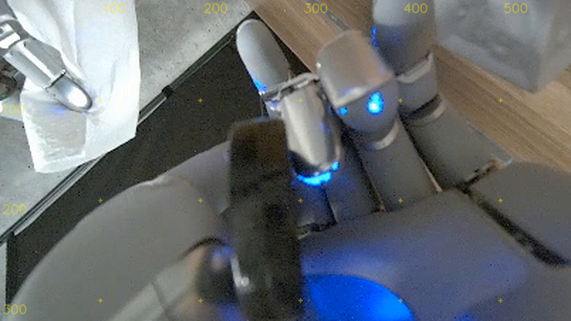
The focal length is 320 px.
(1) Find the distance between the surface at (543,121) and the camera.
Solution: approx. 197 millimeters
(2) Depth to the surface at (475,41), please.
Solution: approx. 131 millimeters
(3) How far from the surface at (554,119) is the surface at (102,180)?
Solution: approx. 960 millimeters
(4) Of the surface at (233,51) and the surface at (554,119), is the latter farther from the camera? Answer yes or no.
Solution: no
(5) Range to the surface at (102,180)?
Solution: approx. 890 millimeters
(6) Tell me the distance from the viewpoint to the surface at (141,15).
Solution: approx. 827 millimeters
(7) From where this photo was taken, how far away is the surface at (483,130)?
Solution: approx. 261 millimeters
